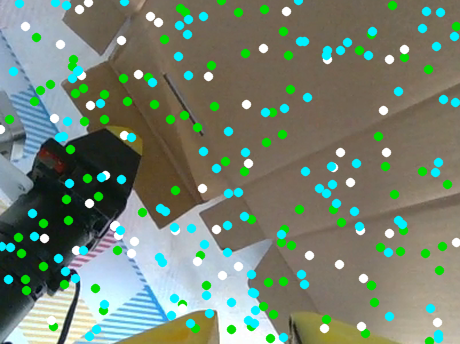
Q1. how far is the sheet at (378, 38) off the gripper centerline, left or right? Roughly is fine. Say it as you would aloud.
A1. Right: sixty-two millimetres

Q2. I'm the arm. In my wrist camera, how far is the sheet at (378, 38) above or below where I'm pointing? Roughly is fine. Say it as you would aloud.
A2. Up: thirty-one millimetres

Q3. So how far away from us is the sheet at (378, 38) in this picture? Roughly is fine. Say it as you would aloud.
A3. Two hundred nineteen millimetres

